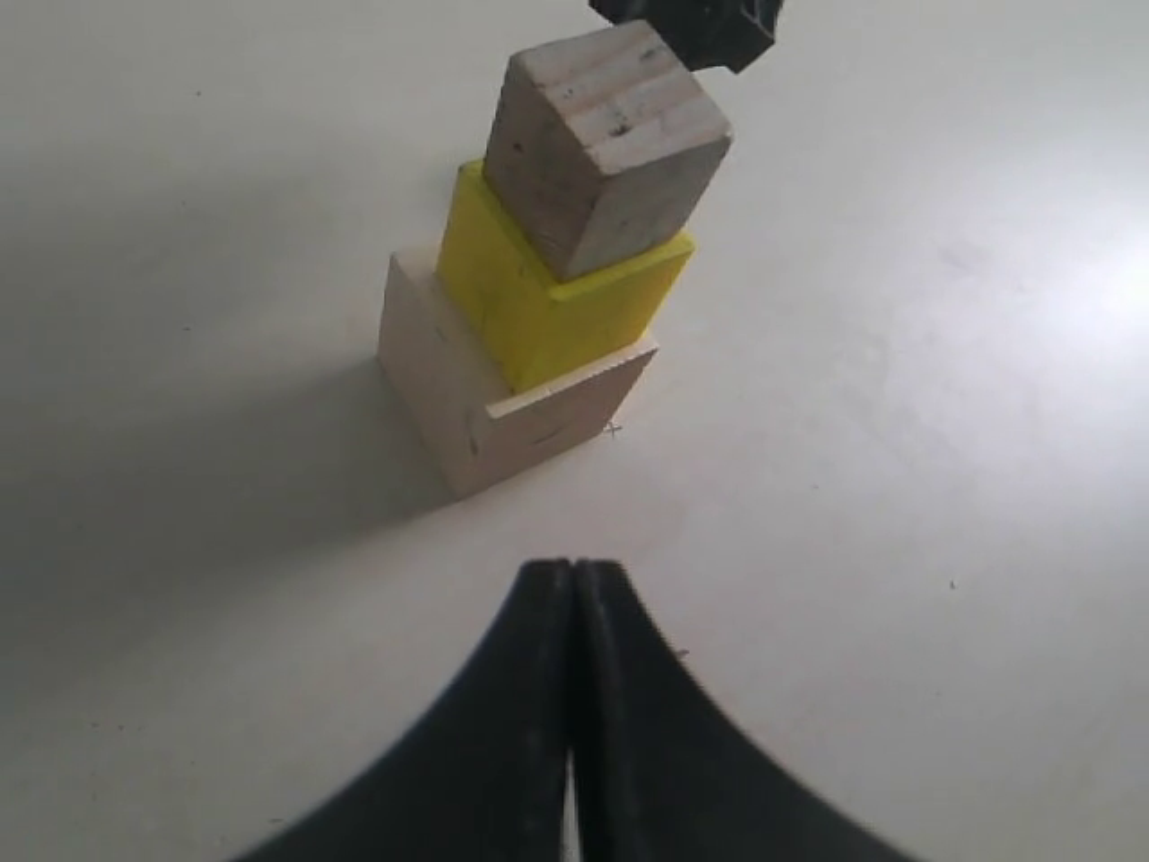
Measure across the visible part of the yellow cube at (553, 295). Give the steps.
Physical size: about 8.0 cm
Opposite edges: (441, 256), (646, 328)
Size in pixels = sqrt((646 - 441)^2 + (328 - 256)^2) = 217 px
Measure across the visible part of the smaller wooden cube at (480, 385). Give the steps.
Physical size: about 10.4 cm
Opposite edges: (378, 344), (598, 433)
Size in pixels = sqrt((598 - 378)^2 + (433 - 344)^2) = 237 px
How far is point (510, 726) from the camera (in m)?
0.077
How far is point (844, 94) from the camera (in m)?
0.577
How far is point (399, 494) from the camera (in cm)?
37.1
